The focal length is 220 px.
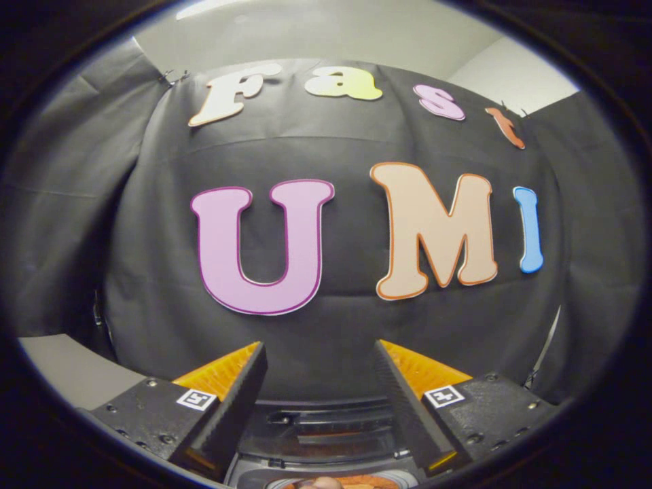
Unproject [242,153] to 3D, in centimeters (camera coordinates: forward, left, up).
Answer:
(43.3, 18.5, 23.3)

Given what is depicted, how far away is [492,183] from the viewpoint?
45.0cm

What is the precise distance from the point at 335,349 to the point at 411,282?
0.216 metres

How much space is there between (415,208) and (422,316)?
0.251 meters

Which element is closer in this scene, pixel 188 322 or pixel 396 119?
pixel 188 322

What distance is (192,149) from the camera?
17.27 inches

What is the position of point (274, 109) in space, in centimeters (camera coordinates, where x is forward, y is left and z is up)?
(44.6, 12.6, 38.9)

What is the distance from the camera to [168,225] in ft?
1.388

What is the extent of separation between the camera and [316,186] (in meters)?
0.420

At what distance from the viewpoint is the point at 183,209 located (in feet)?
1.405

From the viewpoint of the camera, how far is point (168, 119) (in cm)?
44.8

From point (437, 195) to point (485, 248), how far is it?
0.187 m

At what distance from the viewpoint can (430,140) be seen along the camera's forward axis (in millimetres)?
452

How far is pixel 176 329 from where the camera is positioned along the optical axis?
39.0 centimetres

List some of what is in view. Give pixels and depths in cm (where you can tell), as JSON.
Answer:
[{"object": "washing machine", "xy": [321, 435]}, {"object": "black cloth wall", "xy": [321, 325], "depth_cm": 40.4}]

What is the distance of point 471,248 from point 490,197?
0.180m
